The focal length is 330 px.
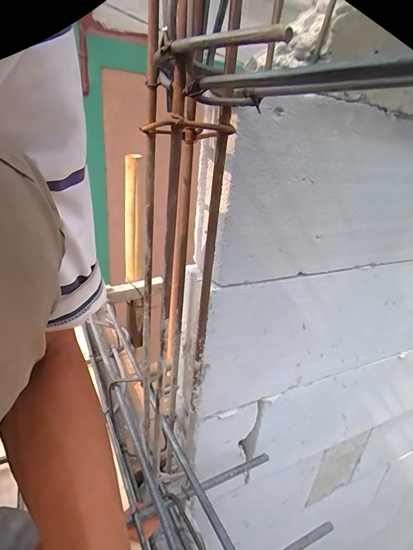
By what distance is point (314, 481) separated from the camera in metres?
0.723

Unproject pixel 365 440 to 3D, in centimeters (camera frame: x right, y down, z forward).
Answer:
(35.6, 37.1, 74.3)

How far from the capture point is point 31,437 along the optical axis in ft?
0.851

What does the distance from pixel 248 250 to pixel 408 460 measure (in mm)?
949

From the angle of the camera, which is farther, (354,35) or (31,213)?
(354,35)

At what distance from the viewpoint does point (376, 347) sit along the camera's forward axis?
1.948 ft

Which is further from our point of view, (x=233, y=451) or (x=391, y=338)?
(x=391, y=338)

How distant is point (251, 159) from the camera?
0.317m

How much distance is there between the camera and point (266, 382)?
48.6 centimetres

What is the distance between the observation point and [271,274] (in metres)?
0.400

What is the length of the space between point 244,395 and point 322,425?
0.244m

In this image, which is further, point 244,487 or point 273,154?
point 244,487

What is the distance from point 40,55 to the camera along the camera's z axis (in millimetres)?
171

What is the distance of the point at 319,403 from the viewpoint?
22.87 inches

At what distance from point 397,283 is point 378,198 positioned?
0.561 feet

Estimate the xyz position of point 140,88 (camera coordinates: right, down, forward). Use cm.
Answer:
(-6.6, -18.5, 33.1)

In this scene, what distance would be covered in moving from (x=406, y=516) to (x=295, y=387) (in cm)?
126.9

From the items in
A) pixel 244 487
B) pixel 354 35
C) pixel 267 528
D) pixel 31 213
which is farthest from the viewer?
pixel 267 528

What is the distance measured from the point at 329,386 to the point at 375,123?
413 mm

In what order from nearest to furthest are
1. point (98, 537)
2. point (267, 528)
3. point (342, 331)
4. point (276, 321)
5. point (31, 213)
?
point (31, 213) → point (98, 537) → point (276, 321) → point (342, 331) → point (267, 528)

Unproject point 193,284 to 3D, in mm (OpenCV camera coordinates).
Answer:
(-15, 11, 404)

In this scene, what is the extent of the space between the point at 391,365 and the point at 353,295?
0.250 m

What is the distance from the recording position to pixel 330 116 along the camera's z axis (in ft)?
1.100
